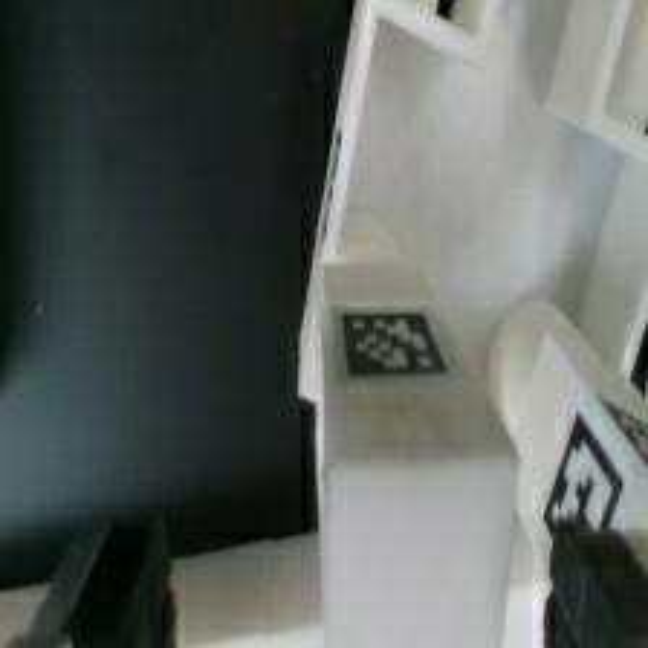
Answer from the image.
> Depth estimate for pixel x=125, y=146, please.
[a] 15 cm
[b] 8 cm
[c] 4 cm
[a]
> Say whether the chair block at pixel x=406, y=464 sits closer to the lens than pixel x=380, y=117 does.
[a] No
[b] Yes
[b]
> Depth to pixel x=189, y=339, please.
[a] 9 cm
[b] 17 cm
[b]
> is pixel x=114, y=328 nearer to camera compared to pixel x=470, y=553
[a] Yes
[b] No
[b]
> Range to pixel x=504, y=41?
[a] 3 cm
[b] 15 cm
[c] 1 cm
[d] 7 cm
[b]
